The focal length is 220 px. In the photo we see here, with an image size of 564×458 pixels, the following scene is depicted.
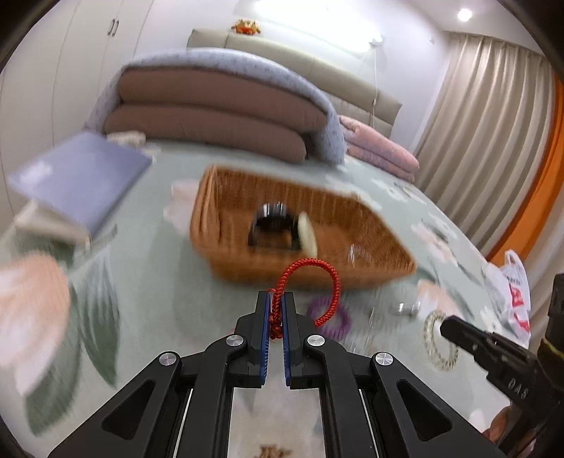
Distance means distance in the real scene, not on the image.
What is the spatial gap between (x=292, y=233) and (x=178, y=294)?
149 mm

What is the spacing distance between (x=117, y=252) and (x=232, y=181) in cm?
18.8

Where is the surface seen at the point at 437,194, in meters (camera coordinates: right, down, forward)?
(1.479, -0.435, 1.587)

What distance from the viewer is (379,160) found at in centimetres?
122.4

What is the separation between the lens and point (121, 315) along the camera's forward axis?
0.152 metres

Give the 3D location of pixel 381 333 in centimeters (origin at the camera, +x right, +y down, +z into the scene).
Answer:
(13.1, 11.6, 23.5)

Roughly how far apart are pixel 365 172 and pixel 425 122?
5.596ft

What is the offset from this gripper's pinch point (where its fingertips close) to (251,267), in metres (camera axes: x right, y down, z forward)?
(-0.022, -0.013, 0.045)

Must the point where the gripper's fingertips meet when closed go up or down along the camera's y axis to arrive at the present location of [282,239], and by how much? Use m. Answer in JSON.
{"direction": "up", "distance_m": 0.037}

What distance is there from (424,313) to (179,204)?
42.7cm

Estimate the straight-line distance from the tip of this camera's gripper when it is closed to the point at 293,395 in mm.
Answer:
102

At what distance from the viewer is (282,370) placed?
0.170 meters

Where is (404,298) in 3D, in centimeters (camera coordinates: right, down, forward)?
(20.4, 9.2, 30.1)

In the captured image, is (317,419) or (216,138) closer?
(317,419)

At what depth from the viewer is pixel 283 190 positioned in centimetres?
33.4

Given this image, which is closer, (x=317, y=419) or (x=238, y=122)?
(x=317, y=419)

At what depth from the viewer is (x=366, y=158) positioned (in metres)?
1.204

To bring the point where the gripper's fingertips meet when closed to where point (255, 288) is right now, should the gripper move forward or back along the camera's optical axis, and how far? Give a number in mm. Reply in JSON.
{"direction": "forward", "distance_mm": 101}

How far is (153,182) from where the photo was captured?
0.328 m

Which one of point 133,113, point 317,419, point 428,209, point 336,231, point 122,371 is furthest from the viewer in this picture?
point 428,209

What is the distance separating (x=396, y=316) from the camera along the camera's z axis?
0.266 meters

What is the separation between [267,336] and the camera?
0.085m

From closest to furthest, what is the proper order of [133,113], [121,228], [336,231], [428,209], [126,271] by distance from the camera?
[126,271] → [121,228] → [336,231] → [133,113] → [428,209]

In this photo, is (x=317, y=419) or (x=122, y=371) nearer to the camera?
(x=122, y=371)

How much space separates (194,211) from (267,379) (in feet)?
0.542

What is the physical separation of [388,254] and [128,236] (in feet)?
1.197

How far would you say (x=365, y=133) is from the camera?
111.6 cm
